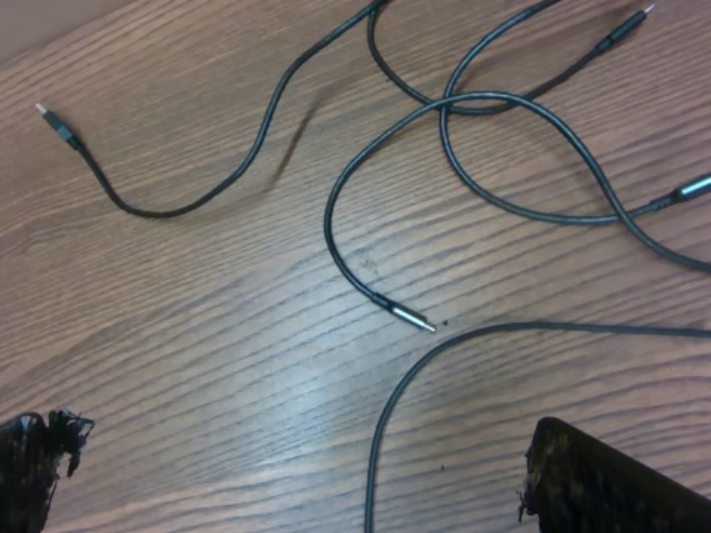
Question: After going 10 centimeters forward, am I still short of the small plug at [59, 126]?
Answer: yep

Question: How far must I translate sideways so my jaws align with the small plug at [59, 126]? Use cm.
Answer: 18.9 centimeters left

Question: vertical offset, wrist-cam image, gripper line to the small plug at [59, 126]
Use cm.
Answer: 1.4 centimeters up

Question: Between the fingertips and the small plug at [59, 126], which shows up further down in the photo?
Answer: the fingertips

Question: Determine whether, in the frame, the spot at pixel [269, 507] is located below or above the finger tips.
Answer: below

